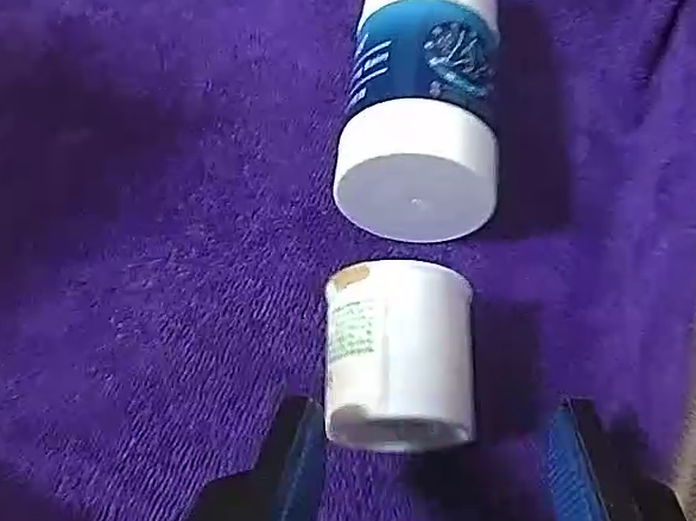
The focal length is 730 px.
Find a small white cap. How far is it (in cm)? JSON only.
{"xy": [399, 364], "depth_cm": 13.1}
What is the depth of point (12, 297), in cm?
16.6
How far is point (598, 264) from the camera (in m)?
0.172
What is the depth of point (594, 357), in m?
0.159
